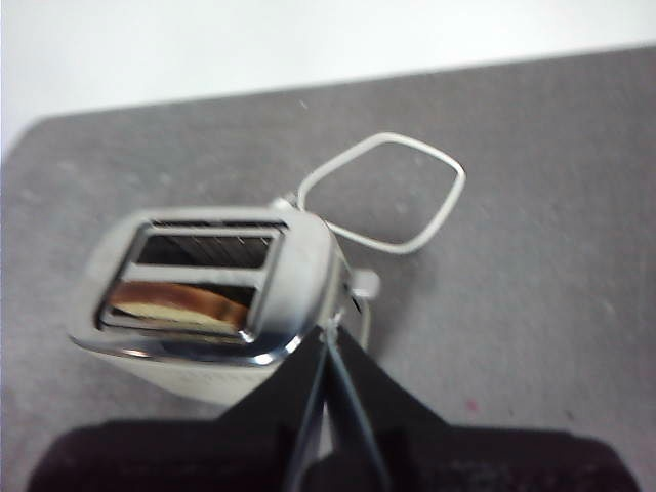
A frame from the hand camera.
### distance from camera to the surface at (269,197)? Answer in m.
I'd say 0.694 meters.

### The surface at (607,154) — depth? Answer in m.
0.576 meters from the camera.

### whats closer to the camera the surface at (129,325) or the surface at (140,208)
The surface at (129,325) is closer.

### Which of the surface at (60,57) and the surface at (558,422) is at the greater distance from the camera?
The surface at (60,57) is farther.

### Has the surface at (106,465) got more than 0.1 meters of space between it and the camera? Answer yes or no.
No

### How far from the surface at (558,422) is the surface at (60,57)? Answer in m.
My estimate is 0.989 meters.

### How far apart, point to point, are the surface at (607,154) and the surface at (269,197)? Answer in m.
Estimated: 0.455 meters.

